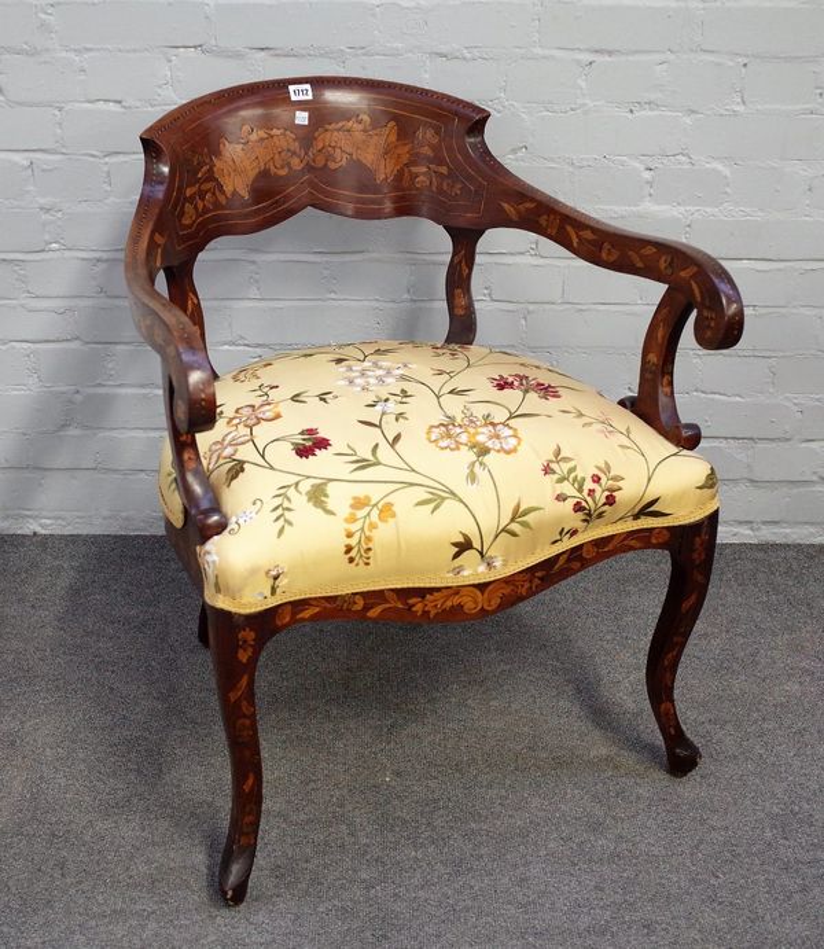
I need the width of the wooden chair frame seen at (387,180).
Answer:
645 mm
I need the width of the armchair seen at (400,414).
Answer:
627 mm
